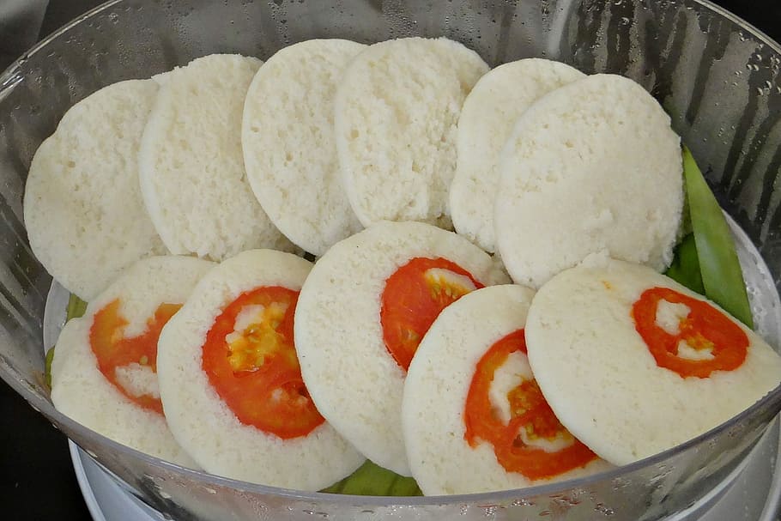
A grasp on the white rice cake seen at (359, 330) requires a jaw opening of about 3 inches.
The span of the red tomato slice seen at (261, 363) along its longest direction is 2 inches.
